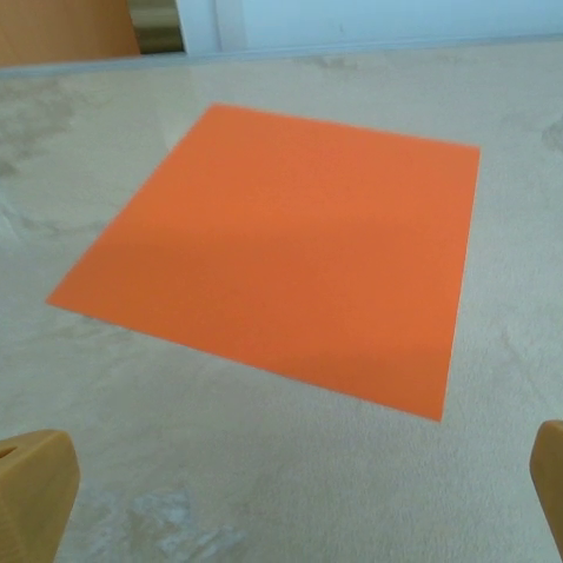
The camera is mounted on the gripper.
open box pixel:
Can't see any open box
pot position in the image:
Pot not visible
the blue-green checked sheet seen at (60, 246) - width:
Blue-green checked sheet not found
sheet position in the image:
(290, 245)
